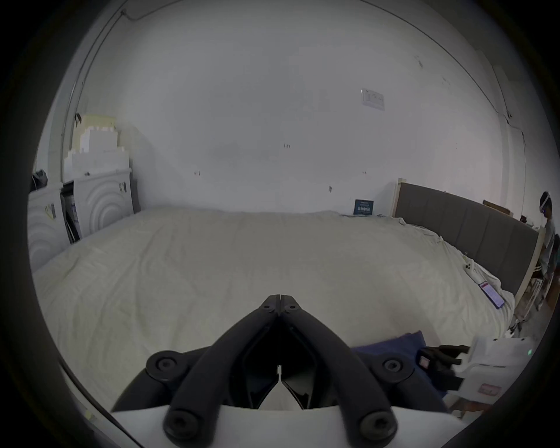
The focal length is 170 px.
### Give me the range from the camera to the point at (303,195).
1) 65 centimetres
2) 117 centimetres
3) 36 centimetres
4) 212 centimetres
2)

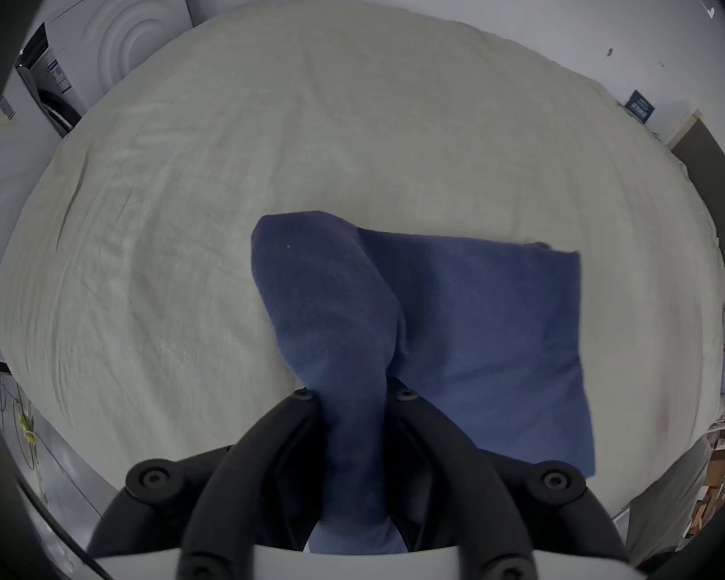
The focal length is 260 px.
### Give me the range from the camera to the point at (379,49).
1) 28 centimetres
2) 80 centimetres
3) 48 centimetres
1)

